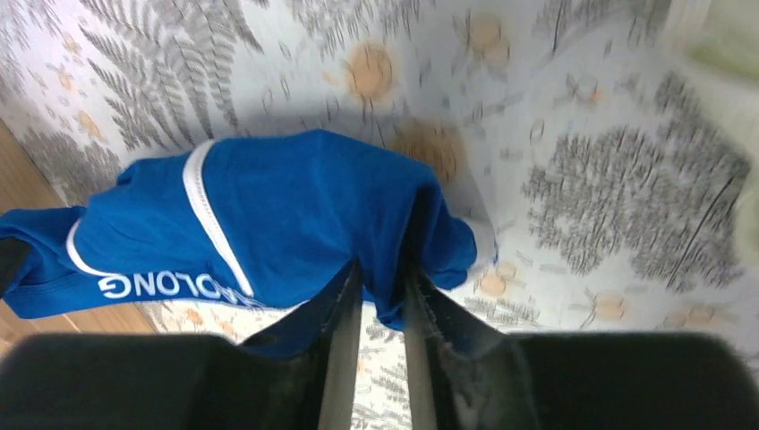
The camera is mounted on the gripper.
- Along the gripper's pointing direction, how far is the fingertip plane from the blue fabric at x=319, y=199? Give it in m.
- 0.014 m.
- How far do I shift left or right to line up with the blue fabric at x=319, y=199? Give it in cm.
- 2.2 cm to the left.
